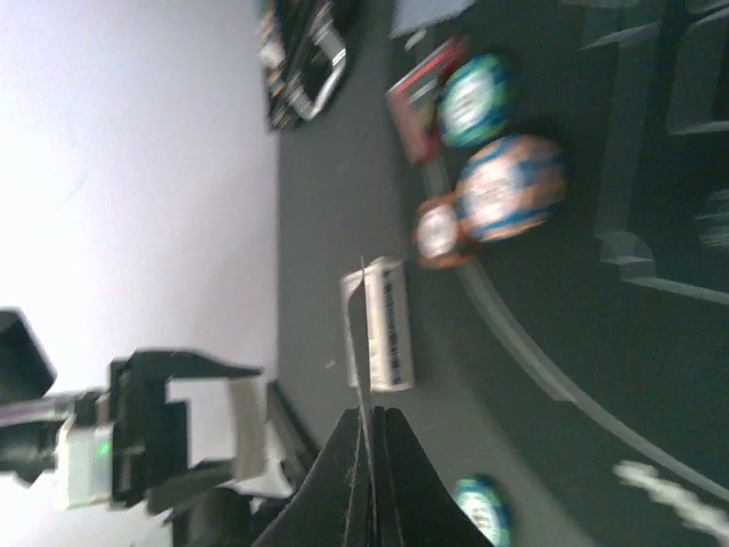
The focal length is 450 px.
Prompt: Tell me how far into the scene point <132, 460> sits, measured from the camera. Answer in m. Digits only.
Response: 0.299

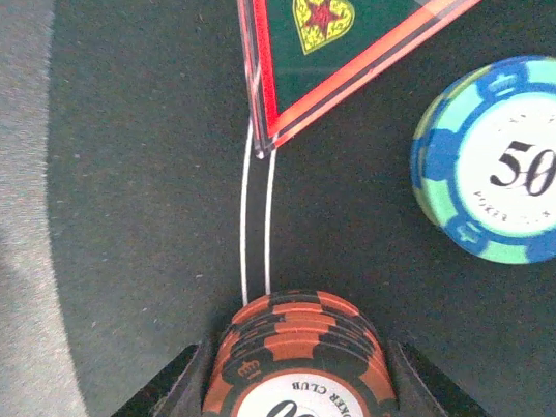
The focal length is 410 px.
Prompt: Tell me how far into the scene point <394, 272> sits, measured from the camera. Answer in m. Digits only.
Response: 0.094

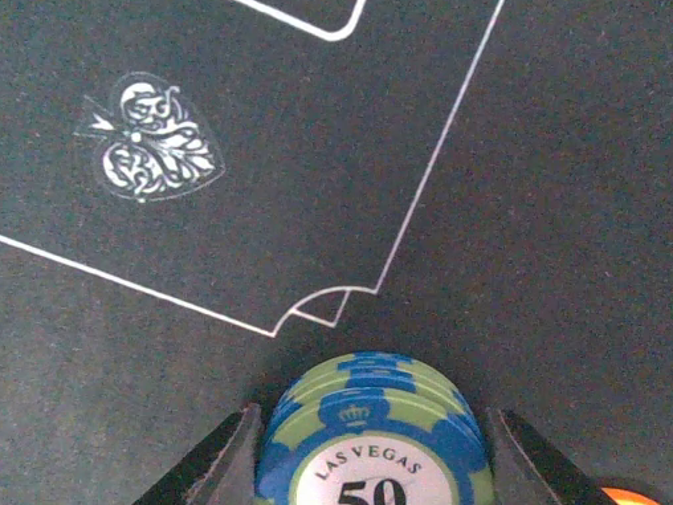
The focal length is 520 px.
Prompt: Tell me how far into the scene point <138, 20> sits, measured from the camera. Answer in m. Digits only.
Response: 0.080

